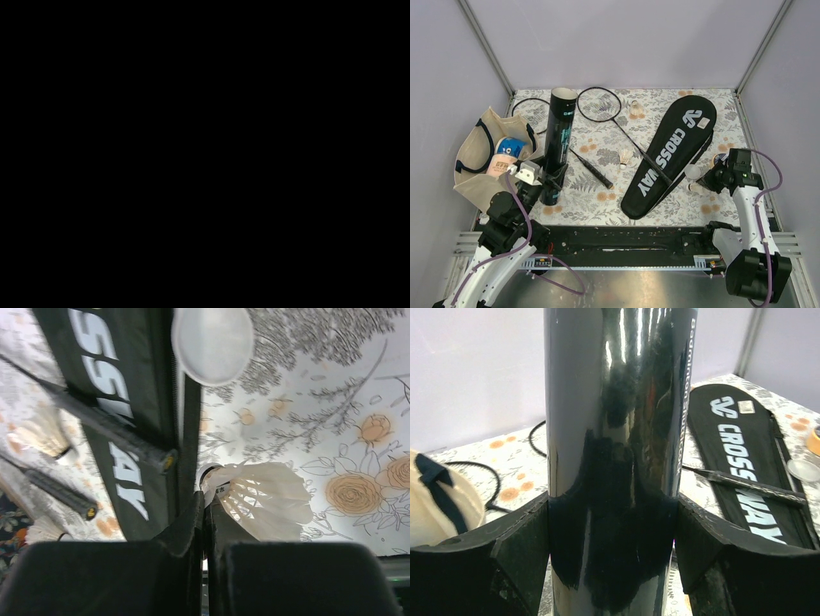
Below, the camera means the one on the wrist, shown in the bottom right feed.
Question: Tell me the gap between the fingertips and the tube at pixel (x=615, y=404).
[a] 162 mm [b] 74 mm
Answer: [b] 74 mm

